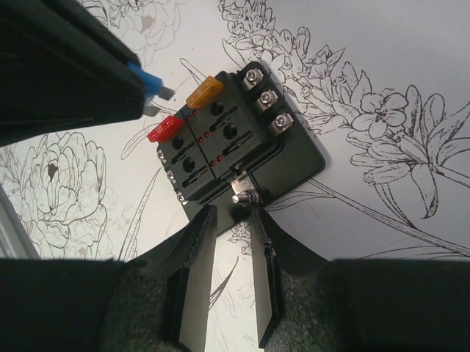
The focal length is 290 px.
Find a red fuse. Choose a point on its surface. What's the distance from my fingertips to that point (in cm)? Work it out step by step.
Where the fingertips would meet: at (226, 212), depth ≈ 14.9 cm
Red fuse: at (172, 124), depth ≈ 15.0 cm
Ahead = object depth − fingertip depth = 15.0 − 14.9 = 0.1 cm
Right of the fingertips ≈ -2.8 cm
Down from the fingertips ≈ -4.6 cm
Straight-line distance = √(ahead² + right² + down²) = √(0.1² + (-2.8)² + (-4.6)²) = 5.4 cm
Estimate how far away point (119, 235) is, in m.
0.212
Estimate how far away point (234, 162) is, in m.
0.143
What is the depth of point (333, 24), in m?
0.140
